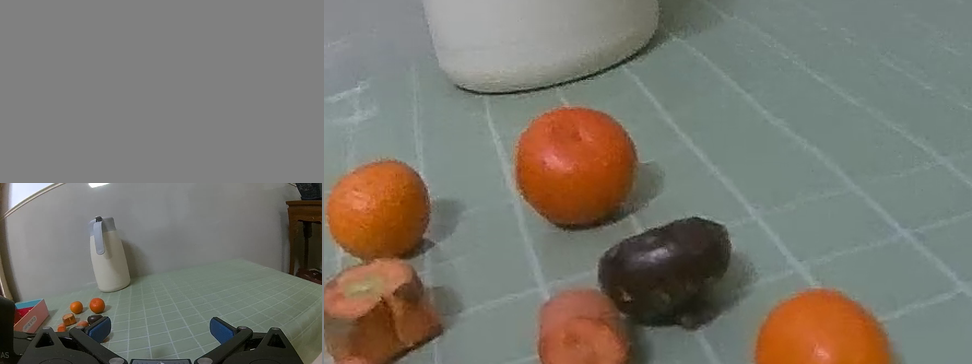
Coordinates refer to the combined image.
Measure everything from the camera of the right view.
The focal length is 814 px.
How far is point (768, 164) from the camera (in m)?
0.294
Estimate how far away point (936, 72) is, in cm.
35.2
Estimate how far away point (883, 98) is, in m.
0.332
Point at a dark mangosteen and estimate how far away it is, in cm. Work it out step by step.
Pixel: (664, 269)
Endpoints: (607, 296), (731, 255)
Size in the image = √((731 − 607)² + (296 − 255)²) = 131 px
Actual size ≈ 3.4 cm
Depth = focal length × actual size ÷ size in the image = 814 × 3.4 ÷ 131 = 21.1 cm
